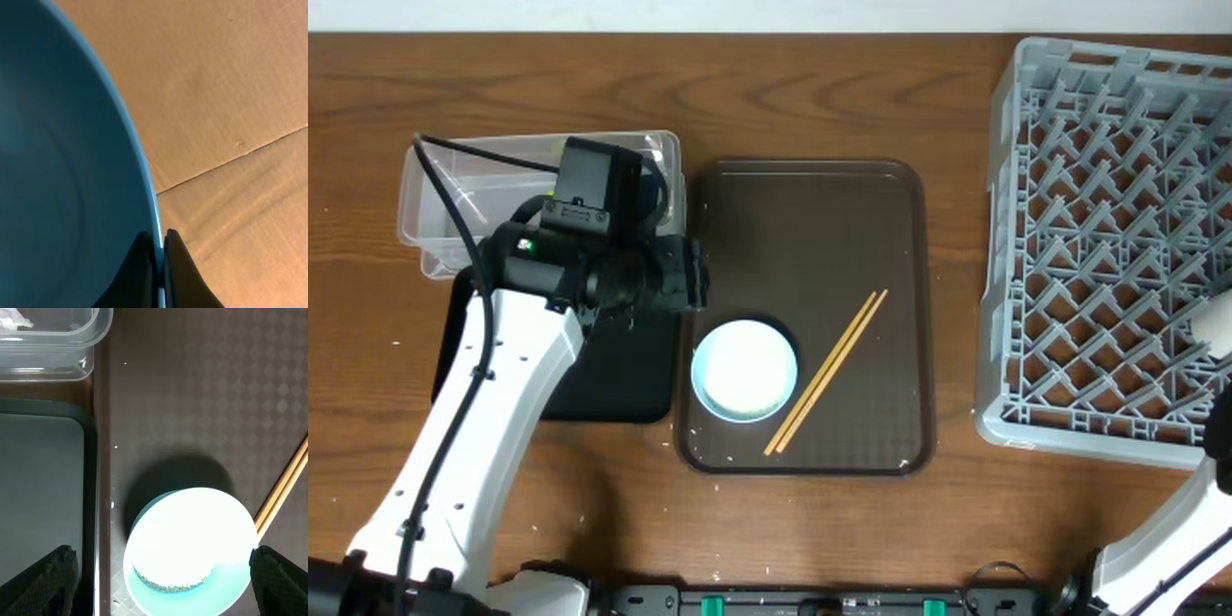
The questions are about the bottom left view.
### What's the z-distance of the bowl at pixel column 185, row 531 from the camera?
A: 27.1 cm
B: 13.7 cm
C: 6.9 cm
A

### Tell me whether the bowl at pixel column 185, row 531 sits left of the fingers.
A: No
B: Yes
A

